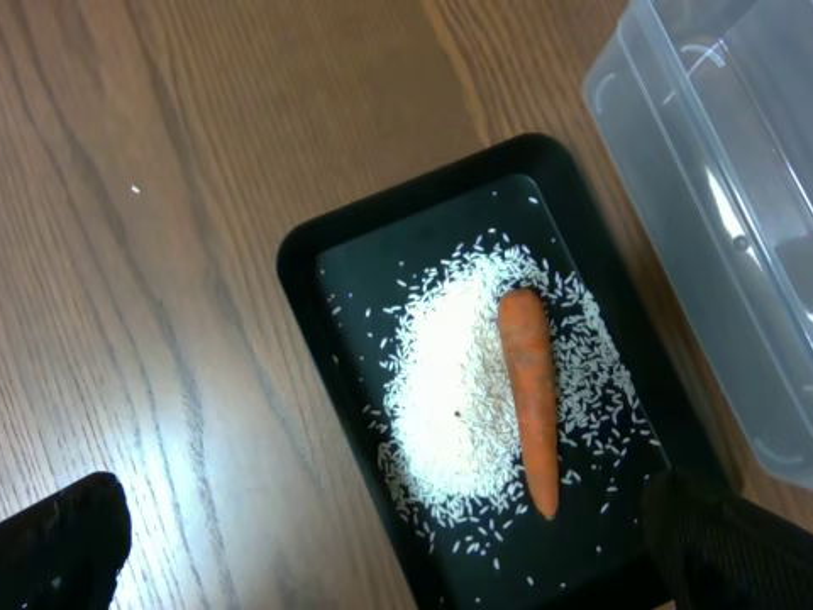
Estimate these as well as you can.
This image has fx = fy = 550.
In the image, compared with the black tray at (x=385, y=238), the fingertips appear lower.
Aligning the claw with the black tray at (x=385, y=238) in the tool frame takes 1 mm to the right and 44 mm down.
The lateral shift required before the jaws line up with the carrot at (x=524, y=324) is 83 mm to the right.
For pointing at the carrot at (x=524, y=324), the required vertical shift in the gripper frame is down.
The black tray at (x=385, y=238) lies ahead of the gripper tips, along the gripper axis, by 266 mm.
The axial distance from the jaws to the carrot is 217 mm.
